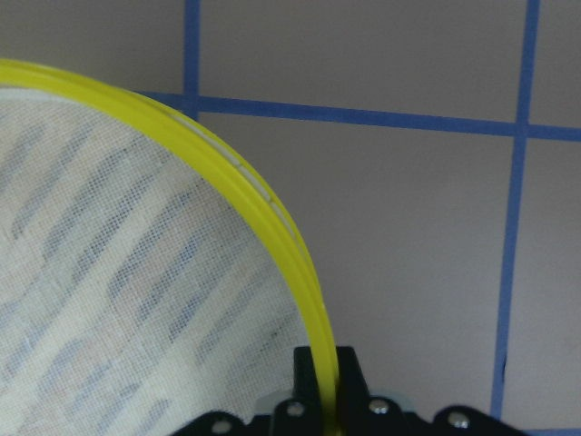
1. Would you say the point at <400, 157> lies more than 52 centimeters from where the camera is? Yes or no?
No
